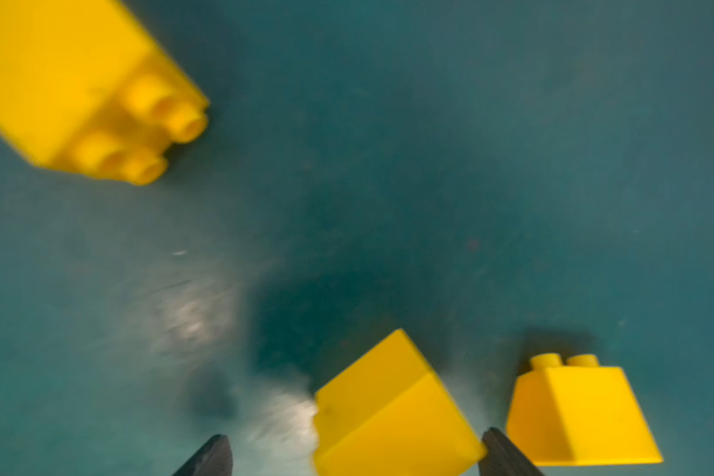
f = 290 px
The left/right gap between the gripper fingers and the loose yellow brick at <395, 425> measures 1 cm to the right.
The alignment correction needed for the sloped yellow brick at <581, 416> in the gripper frame is 8 cm to the right and 0 cm up.
Measured from the camera, the loose yellow brick at <395, 425> is 8 cm away.
